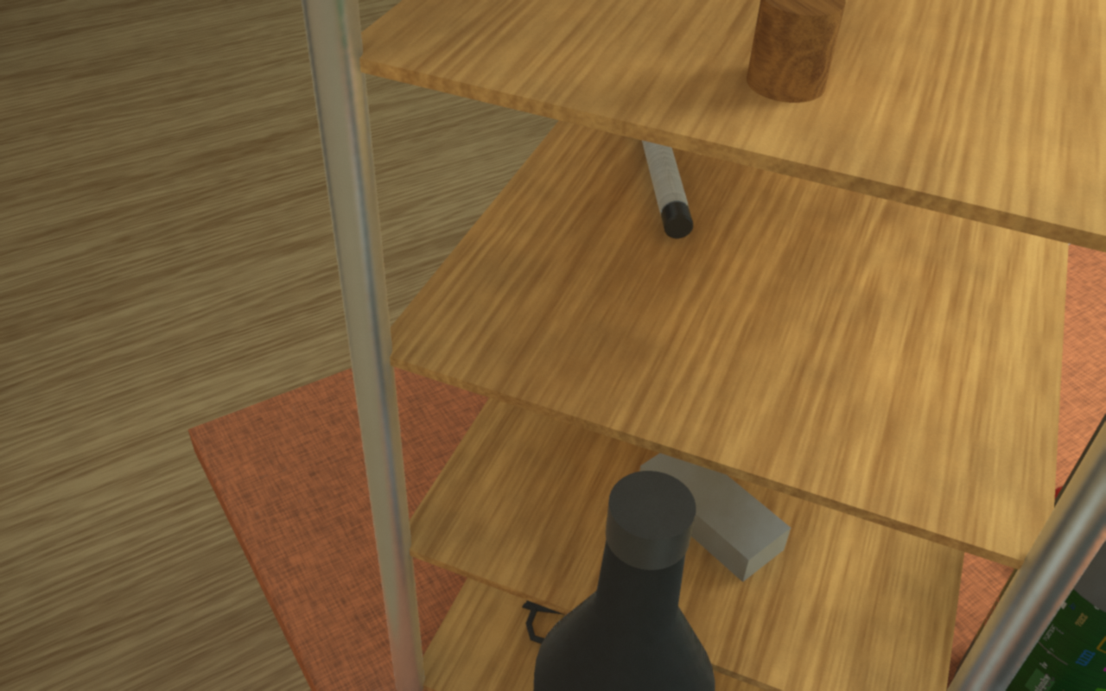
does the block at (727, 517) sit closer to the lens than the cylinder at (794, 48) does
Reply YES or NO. NO
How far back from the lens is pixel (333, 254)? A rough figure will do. 1994mm
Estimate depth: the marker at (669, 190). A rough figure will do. 504mm
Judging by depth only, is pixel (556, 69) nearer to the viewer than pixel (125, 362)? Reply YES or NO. YES
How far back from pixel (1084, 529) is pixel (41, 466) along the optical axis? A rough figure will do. 1243mm
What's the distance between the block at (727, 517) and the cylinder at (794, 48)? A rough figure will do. 275mm
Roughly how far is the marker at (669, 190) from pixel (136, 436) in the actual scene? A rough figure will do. 1356mm
